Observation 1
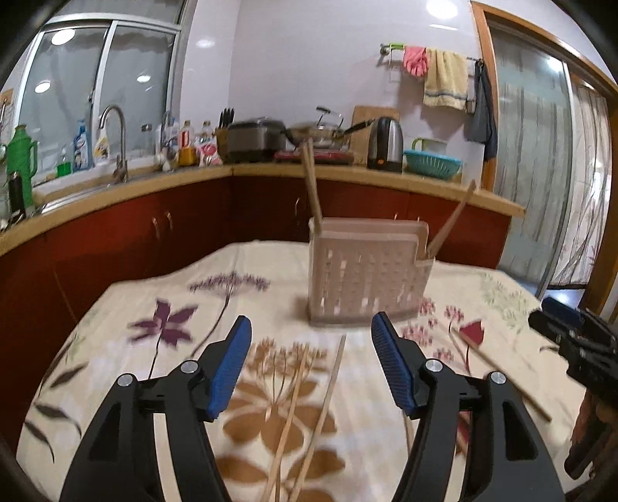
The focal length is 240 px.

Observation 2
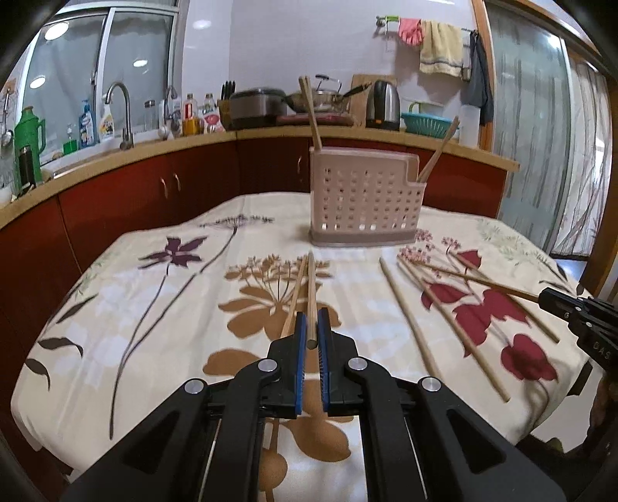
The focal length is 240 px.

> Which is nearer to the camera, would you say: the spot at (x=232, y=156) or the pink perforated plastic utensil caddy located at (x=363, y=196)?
the pink perforated plastic utensil caddy located at (x=363, y=196)
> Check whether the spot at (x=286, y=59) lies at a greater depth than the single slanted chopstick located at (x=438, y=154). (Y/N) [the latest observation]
Y
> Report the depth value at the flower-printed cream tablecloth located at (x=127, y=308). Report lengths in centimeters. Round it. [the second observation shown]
~23 cm
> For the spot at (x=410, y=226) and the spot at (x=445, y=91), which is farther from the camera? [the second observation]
the spot at (x=445, y=91)
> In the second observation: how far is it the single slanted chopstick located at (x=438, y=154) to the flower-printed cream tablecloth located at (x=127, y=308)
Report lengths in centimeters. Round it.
~50 cm
